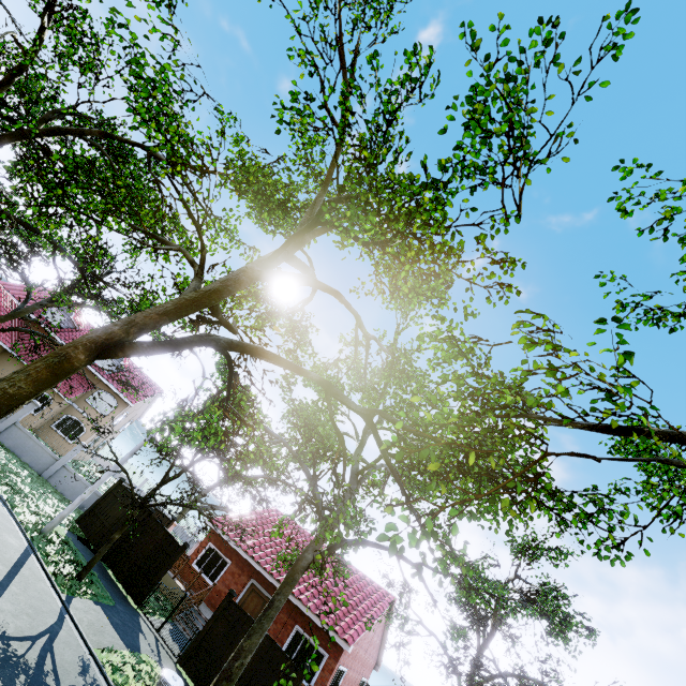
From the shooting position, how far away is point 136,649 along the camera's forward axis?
1102 cm

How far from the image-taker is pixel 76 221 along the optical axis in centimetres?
1091

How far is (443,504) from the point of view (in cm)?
719

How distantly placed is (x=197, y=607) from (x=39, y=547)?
7.81 m

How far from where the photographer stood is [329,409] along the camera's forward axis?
21.9ft

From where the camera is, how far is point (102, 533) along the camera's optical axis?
53.1 ft

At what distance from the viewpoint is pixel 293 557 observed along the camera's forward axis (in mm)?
14898

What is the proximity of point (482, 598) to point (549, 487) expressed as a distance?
1271 cm

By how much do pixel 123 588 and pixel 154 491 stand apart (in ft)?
17.7

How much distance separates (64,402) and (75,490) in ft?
37.5

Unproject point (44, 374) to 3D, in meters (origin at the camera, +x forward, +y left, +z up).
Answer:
(5.16, 4.49, -0.48)

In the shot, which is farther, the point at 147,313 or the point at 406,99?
the point at 147,313

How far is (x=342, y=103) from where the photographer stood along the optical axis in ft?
23.8

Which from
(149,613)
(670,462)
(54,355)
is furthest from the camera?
(149,613)

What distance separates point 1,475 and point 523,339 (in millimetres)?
21360

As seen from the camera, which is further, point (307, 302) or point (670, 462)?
point (307, 302)

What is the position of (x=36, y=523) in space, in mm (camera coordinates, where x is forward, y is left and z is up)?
(13586, 12121, -7154)

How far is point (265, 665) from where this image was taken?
11.6 m

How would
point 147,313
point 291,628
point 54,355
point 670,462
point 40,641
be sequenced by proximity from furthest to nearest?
1. point 291,628
2. point 40,641
3. point 147,313
4. point 54,355
5. point 670,462

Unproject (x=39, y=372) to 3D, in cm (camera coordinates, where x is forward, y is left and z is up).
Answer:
(512, 454, -44)

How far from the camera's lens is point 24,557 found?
10.9m

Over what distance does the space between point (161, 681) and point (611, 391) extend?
39.4 ft

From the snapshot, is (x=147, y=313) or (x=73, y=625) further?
(x=73, y=625)
